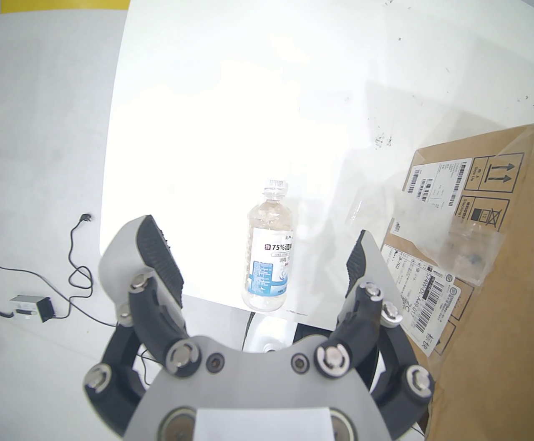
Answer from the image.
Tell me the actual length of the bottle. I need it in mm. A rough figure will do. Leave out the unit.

181

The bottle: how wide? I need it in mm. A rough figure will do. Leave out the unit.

59

